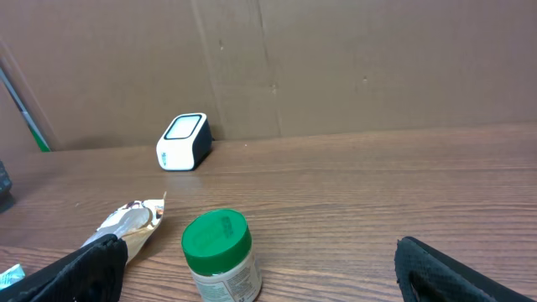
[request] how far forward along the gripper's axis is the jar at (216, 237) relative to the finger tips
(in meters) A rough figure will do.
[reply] 0.13 m forward.
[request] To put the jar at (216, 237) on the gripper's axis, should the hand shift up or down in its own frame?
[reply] You'd move down.
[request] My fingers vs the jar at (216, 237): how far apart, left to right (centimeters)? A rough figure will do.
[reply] About 5 cm left.
